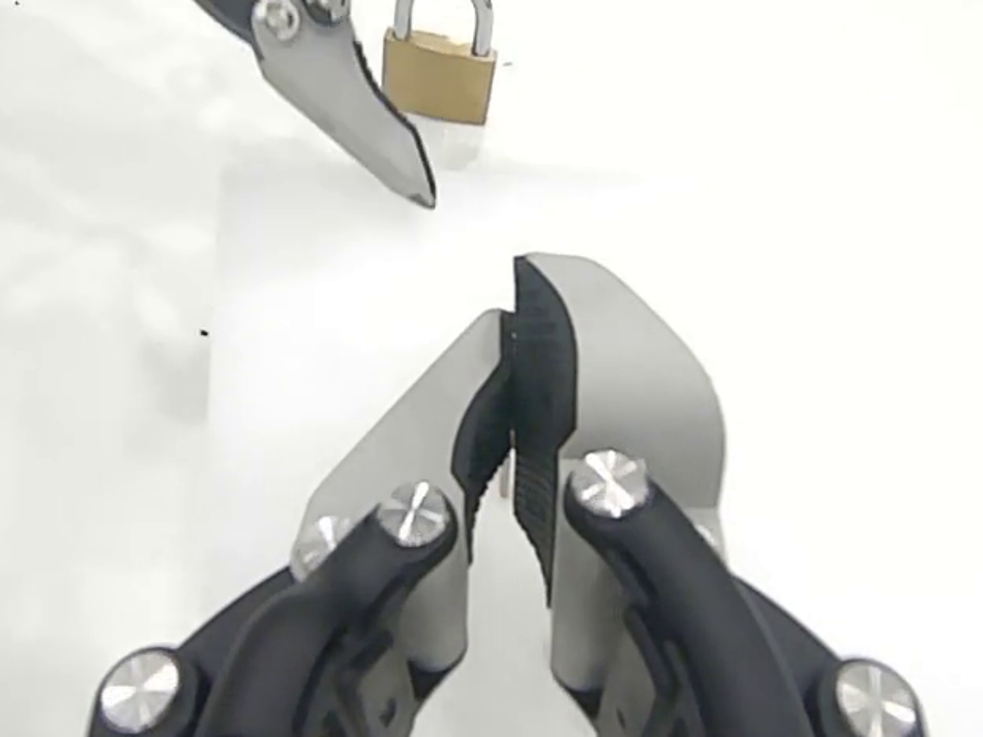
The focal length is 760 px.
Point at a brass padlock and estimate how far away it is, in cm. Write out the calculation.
Pixel: (440, 57)
Opposite edges: (383, 35), (495, 51)
Size in the image = sqrt((495 - 383)**2 + (51 - 35)**2) = 113 px
Actual size ~ 4.4 cm
Depth = focal length * actual size / size in the image = 760 * 4.4 / 113 = 29.6 cm
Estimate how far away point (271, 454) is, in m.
0.211
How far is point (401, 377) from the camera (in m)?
0.233
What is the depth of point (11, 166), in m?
0.269
